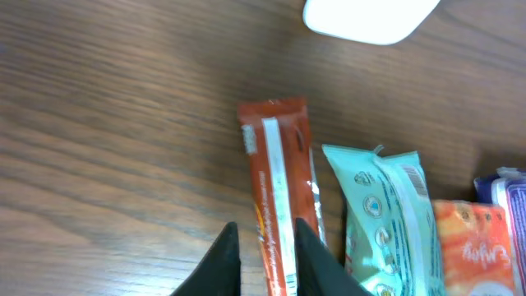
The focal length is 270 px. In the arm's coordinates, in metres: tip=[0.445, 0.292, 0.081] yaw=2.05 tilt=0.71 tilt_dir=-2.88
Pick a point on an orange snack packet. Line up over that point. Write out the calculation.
Orange snack packet: pixel (472, 226)
Spot straight below the gripper: (236, 232)
Error right in the image ≈ 0.155 m
Error up in the image ≈ 0.006 m
Image right, in the arm's axes = (cos(yaw), sin(yaw)) = (cos(2.05), sin(2.05)) = (-0.461, 0.887)
Image up, in the arm's axes = (-sin(yaw), cos(yaw)) = (-0.887, -0.461)
Move = error right × image right + error up × image up = 0.155 × (-0.461, 0.887) + 0.006 × (-0.887, -0.461) = (-0.077, 0.135) m
Target = tip + move = (0.445, 0.292) + (-0.077, 0.135) = (0.368, 0.427) m
Length of the move = √((-0.077)² + 0.135²) = 0.155 m
Already lined up (within 0.02 m)? 0.155 ≥ 0.02, so no
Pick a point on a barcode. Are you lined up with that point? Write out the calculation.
Barcode: pixel (417, 181)
Spot straight below the gripper: (236, 232)
Error right in the image ≈ 0.120 m
Error up in the image ≈ 0.035 m
Image right, in the arm's axes = (cos(yaw), sin(yaw)) = (cos(2.05), sin(2.05)) = (-0.461, 0.887)
Image up, in the arm's axes = (-sin(yaw), cos(yaw)) = (-0.887, -0.461)
Move = error right × image right + error up × image up = 0.120 × (-0.461, 0.887) + 0.035 × (-0.887, -0.461) = (-0.086, 0.090) m
Target = tip + move = (0.445, 0.292) + (-0.086, 0.090) = (0.359, 0.382) m
Length of the move = √((-0.086)² + 0.090²) = 0.124 m
Lined up (within 0.02 m)? 0.124 ≥ 0.02, so no
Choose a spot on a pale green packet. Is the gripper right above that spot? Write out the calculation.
Pale green packet: pixel (393, 256)
Spot straight below the gripper: (236, 232)
Error right in the image ≈ 0.087 m
Error up in the image ≈ -0.011 m
Image right, in the arm's axes = (cos(yaw), sin(yaw)) = (cos(2.05), sin(2.05)) = (-0.461, 0.887)
Image up, in the arm's axes = (-sin(yaw), cos(yaw)) = (-0.887, -0.461)
Move = error right × image right + error up × image up = 0.087 × (-0.461, 0.887) + (-0.011) × (-0.887, -0.461) = (-0.030, 0.082) m
Target = tip + move = (0.445, 0.292) + (-0.030, 0.082) = (0.415, 0.374) m
Length of the move = √((-0.030)² + 0.082²) = 0.087 m
Lined up (within 0.02 m)? 0.087 ≥ 0.02, so no
